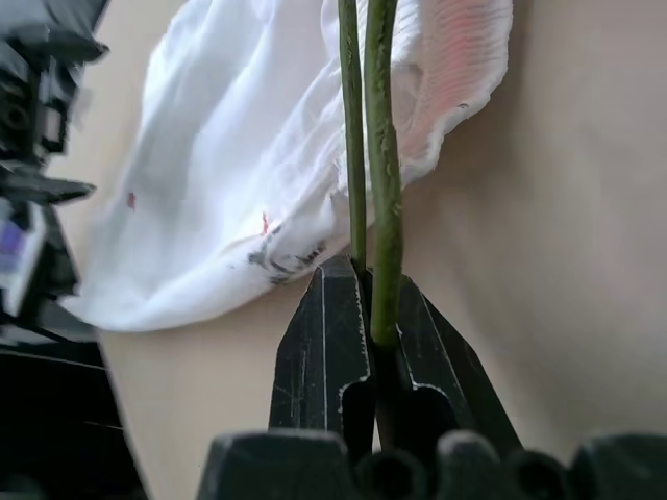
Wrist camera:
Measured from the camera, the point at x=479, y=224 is 5.1 inches away.
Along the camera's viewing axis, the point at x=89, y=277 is 13.1 inches out.
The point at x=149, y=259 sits 10.8 inches from the camera.
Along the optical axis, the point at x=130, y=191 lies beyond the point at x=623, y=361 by 8.2 inches.
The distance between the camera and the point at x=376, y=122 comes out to 2.4 inches.
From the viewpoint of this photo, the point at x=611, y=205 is 4.3 inches away.
